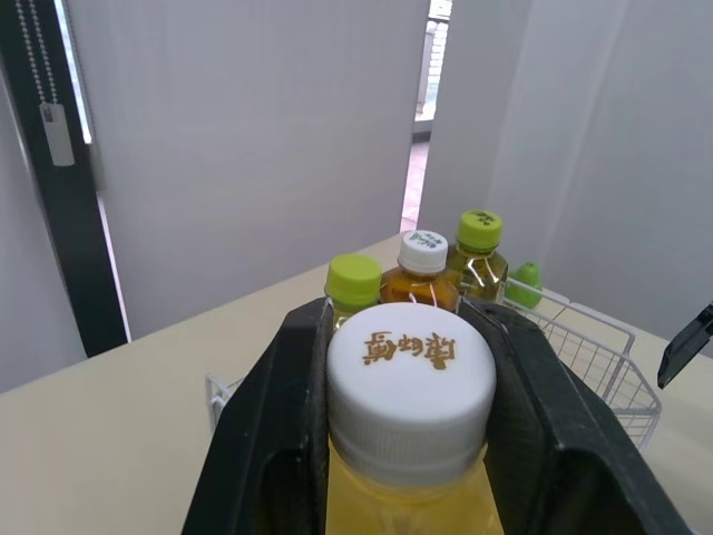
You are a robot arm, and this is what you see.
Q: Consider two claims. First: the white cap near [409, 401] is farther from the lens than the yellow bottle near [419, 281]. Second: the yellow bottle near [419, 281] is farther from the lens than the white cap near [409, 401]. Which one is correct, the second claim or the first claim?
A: the second claim
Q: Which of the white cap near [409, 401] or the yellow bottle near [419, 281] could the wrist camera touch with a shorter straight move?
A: the white cap
